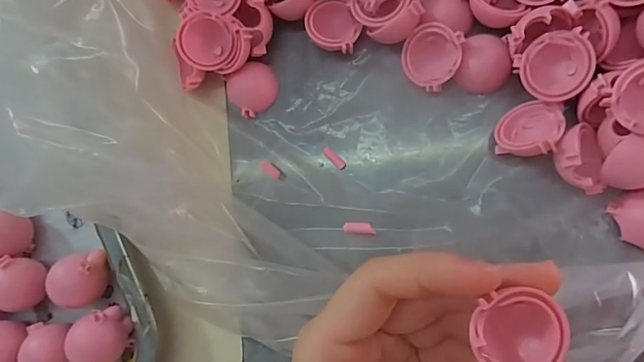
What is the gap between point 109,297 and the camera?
0.236 meters

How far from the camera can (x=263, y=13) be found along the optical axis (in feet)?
0.705

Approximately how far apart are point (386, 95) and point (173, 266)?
0.142 metres

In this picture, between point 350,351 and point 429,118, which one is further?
point 429,118

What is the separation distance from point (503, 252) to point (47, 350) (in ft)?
0.803

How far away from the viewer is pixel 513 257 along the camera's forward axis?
198 mm

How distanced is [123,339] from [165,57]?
15.3 centimetres

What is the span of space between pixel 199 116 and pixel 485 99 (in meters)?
0.152

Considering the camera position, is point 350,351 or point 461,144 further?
point 461,144

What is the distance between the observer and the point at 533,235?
19.8 centimetres

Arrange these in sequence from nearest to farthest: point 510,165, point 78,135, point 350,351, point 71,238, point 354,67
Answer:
1. point 350,351
2. point 78,135
3. point 510,165
4. point 354,67
5. point 71,238

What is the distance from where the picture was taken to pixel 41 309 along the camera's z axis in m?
0.245

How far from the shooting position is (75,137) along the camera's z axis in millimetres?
180

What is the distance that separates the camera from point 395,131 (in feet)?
0.707

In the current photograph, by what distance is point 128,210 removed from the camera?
0.194 m

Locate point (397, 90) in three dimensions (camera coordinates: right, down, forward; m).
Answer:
(0.040, -0.048, 0.219)

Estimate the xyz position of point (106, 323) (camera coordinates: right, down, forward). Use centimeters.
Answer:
(-11.3, 7.5, 21.5)

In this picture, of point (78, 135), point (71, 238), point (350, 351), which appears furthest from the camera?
point (71, 238)

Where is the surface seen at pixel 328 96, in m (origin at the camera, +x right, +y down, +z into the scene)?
(0.004, -0.046, 0.225)

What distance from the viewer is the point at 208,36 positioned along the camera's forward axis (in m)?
0.217

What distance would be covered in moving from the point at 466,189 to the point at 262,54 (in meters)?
0.129

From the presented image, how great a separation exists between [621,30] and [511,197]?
0.086 m
